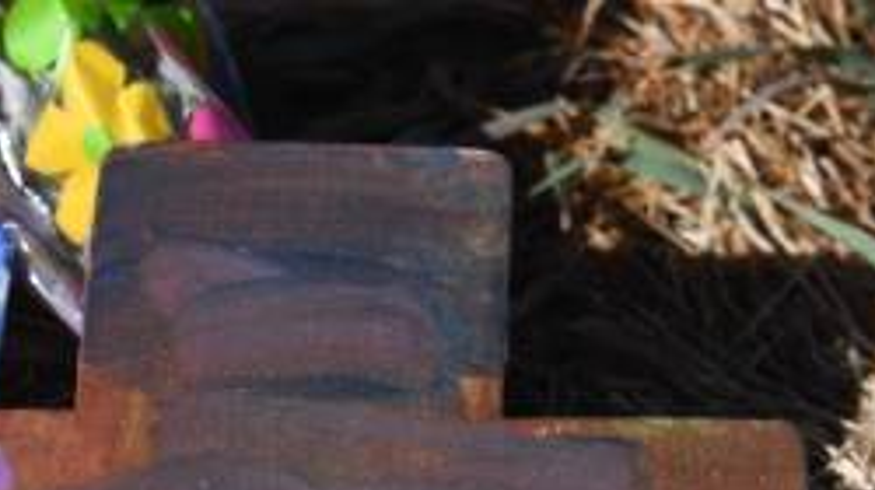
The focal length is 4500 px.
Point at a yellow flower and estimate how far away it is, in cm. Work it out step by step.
Position in the image: (92, 131)
Edges: (61, 229), (113, 54)
Size in the image = √((113 - 61)² + (229 - 54)²) = 183 px
Physical size ≈ 3.5 cm
Depth = focal length · physical size / size in the image = 4500 · 3.5 / 183 = 86.1 cm
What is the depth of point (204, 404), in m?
0.806
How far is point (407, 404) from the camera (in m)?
0.803
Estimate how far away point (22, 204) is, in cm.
88.8
